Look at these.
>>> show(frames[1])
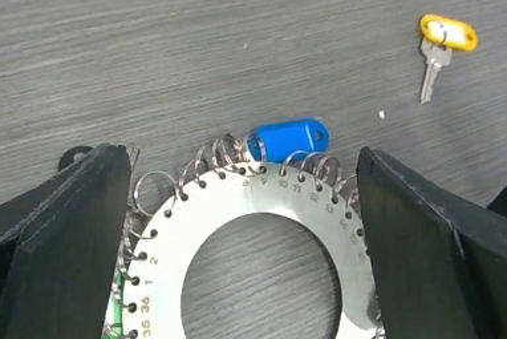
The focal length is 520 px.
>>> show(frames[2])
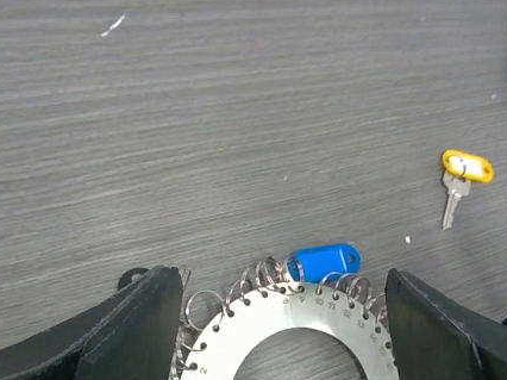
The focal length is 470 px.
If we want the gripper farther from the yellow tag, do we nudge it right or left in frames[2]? left
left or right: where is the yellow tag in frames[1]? right
